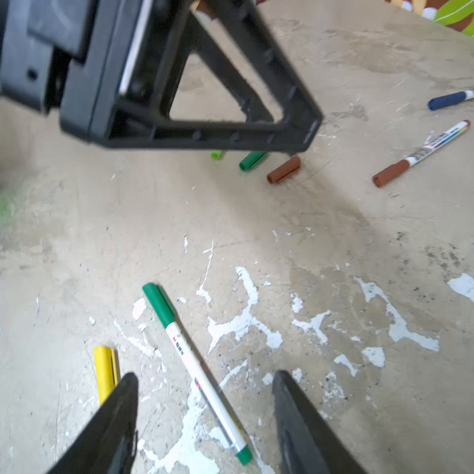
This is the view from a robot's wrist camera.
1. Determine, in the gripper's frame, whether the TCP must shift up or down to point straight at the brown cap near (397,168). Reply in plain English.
For pointing at the brown cap near (397,168), the required vertical shift in the gripper frame is up.
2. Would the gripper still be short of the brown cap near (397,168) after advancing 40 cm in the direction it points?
nope
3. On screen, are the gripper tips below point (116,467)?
Nope.
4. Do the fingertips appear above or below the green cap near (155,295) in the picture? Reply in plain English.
The fingertips appear below the green cap near (155,295) in the picture.
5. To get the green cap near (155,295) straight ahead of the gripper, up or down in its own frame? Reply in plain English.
For pointing at the green cap near (155,295), the required vertical shift in gripper coordinates is down.
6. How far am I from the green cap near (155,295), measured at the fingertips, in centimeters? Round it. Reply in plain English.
The Euclidean distance from the gripper fingertips to the green cap near (155,295) is 14 cm.
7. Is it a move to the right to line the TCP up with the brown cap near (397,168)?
yep
